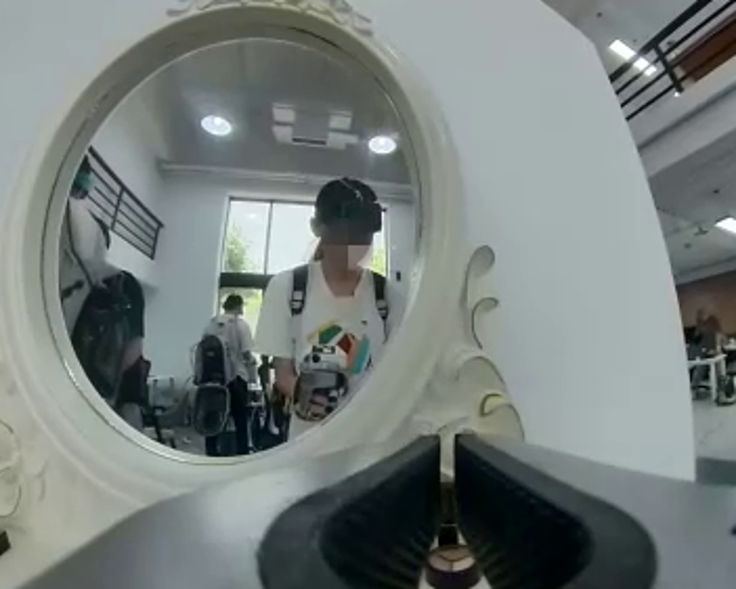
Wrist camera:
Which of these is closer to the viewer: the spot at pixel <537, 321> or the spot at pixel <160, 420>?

spot at pixel <160, 420>

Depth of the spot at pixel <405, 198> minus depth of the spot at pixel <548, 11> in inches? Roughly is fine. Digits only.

-11

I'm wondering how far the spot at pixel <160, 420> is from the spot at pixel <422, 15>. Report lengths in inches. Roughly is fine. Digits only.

30

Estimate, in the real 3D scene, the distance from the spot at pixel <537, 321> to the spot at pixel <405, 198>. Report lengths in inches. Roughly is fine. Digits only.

10

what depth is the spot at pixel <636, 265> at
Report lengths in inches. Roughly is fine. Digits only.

19

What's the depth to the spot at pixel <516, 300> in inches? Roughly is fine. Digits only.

16

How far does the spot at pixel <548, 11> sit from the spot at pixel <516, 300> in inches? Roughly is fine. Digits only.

39

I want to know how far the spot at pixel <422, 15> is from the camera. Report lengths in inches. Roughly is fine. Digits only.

19

